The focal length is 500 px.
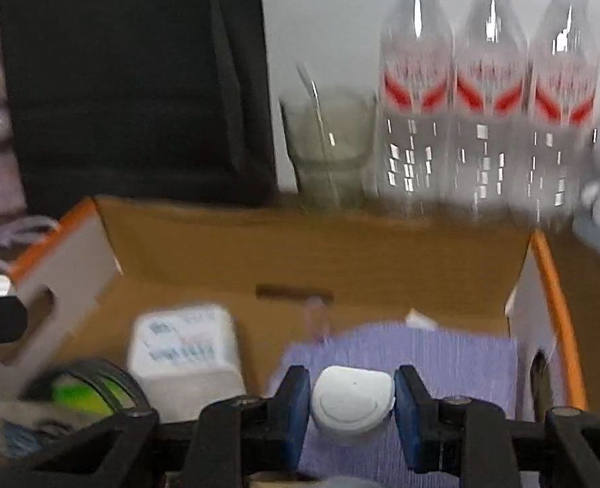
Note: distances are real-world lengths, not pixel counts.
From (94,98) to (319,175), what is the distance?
22.0 centimetres

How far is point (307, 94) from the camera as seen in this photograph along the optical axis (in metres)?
0.469

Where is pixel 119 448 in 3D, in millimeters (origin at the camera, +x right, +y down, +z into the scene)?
(-31, 34, 75)

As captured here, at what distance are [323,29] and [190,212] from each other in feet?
0.721

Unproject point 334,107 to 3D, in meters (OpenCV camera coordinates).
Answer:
(0.031, -0.128, 0.458)

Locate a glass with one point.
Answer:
(330, 146)

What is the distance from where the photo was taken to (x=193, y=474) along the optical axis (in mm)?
68

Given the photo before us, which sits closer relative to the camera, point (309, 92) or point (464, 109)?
point (464, 109)

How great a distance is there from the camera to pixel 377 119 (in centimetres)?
42.8

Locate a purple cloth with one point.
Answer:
(417, 354)

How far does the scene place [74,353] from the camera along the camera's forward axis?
0.329 meters

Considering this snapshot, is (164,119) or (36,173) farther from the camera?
(36,173)

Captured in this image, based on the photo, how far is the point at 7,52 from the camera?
40.4 cm

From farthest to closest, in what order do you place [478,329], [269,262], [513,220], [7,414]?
[513,220] > [269,262] > [478,329] > [7,414]

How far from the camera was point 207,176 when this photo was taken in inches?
16.53

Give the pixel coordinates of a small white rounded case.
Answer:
(352,401)

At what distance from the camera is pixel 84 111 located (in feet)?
1.376

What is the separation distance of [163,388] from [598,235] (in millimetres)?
386

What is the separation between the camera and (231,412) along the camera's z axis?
0.296ft

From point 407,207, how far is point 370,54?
150 mm

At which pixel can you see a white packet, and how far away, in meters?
[186,348], 0.264 meters
